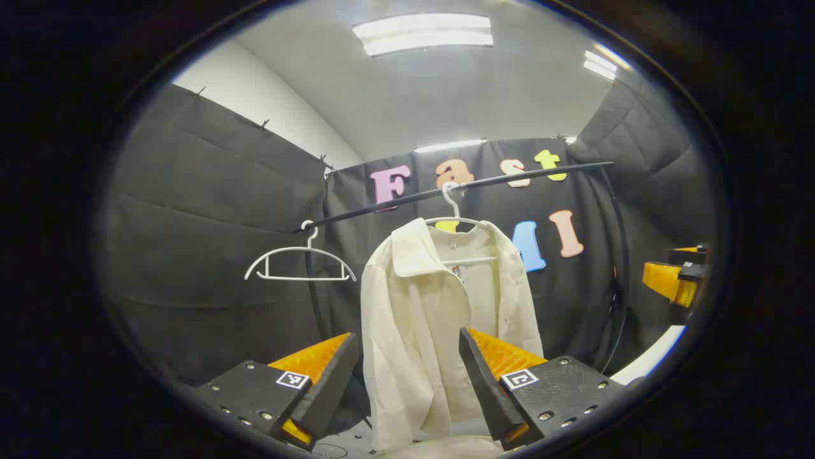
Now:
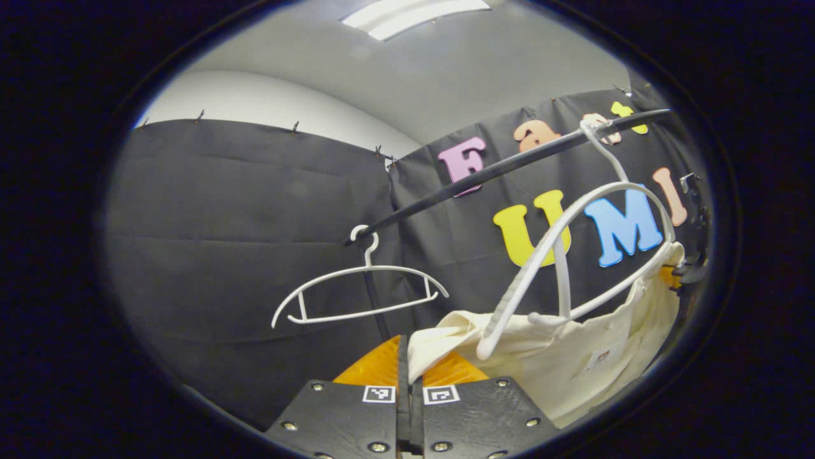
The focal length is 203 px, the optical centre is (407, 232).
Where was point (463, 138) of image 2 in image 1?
[395, 164]
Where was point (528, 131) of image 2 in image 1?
[449, 168]
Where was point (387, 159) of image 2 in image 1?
[327, 168]
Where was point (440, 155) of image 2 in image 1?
[372, 175]
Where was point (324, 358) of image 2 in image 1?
[256, 329]
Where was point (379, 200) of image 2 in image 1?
[313, 203]
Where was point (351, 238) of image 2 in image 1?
[301, 227]
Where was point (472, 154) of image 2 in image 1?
[398, 179]
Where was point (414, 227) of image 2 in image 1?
[339, 230]
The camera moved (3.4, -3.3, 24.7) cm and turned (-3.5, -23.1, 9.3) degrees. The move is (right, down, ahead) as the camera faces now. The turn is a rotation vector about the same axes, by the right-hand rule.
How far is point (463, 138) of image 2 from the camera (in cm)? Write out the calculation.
Same point in image 1: (395, 164)
Lens distortion: too large to triangulate
Depth by eye ≈ 106.8 cm
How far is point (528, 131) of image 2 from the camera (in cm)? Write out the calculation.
Same point in image 1: (449, 168)
Lens distortion: too large to triangulate
Depth by eye ≈ 80.5 cm
